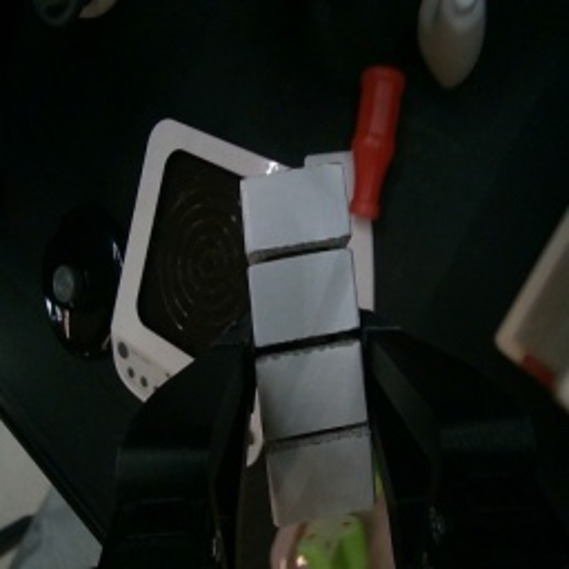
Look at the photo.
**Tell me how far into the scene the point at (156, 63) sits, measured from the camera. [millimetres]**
333mm.

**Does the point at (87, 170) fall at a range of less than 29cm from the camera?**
No.

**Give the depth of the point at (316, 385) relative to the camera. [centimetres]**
11.0cm.

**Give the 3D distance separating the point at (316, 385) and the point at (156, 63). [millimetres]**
318mm.

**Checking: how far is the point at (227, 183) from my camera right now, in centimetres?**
30.1cm.

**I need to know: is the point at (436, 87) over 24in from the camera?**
No.

